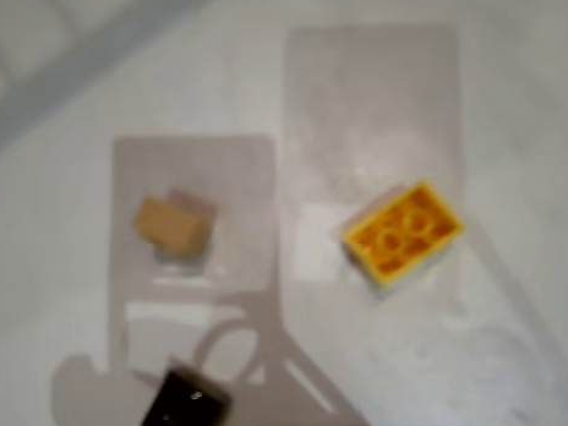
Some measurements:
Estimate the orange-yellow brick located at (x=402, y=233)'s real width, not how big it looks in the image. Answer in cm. Around 1.6 cm across.
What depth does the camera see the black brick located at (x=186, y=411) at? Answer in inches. 4.1 in or so.
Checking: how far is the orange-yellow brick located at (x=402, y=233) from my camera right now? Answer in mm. The depth is 104 mm.
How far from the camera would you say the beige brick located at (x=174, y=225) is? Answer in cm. 10.5 cm or so.
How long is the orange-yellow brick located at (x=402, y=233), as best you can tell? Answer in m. It's about 0.024 m long.
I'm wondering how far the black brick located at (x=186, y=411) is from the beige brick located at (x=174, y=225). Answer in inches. It comes to 1.8 in.
